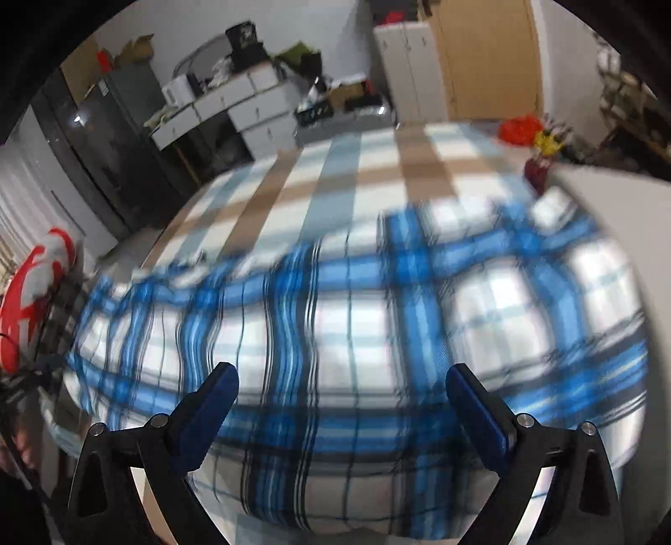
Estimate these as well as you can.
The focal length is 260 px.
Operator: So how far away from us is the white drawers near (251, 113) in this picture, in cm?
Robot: Approx. 111.3 cm
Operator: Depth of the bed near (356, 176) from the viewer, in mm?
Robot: Approx. 358 mm
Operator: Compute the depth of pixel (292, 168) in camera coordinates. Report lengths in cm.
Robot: Approx. 44.6 cm
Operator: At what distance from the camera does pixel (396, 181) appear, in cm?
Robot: Approx. 32.2 cm
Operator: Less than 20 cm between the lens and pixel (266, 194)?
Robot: No
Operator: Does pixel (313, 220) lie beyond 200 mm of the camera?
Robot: Yes
